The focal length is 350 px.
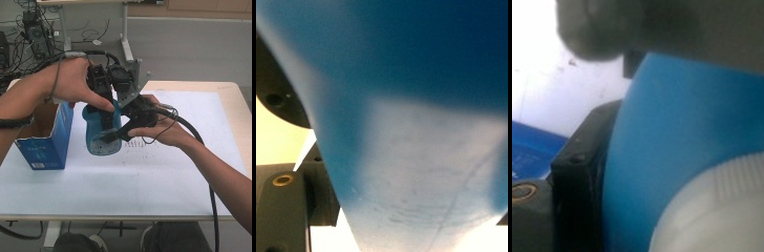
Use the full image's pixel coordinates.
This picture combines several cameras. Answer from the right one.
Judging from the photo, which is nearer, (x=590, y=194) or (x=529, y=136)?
(x=590, y=194)

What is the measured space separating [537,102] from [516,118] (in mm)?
30

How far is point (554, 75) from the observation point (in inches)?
14.31

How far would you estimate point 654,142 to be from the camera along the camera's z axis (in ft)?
0.270

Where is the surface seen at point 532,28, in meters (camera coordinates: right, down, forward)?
(-0.101, -0.095, 0.351)

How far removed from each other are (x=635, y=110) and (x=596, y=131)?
2.5 centimetres

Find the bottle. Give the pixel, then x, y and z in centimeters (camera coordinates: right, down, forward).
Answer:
(751, 118), at (2.4, -0.2, 7.3)

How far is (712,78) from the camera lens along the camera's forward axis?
77 mm

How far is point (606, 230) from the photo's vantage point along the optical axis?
0.310 feet

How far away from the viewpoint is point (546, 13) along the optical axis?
34.3 cm

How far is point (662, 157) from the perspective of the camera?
8.0cm

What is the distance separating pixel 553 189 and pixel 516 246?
0.022 metres

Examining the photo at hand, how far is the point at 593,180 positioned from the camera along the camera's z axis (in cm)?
9.5

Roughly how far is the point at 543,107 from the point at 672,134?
0.317m

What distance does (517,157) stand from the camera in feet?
1.063

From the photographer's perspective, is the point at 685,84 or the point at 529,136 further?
the point at 529,136

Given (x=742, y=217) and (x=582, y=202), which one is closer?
(x=742, y=217)

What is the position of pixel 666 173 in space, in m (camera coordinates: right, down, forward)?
(0.007, 0.011, 0.079)
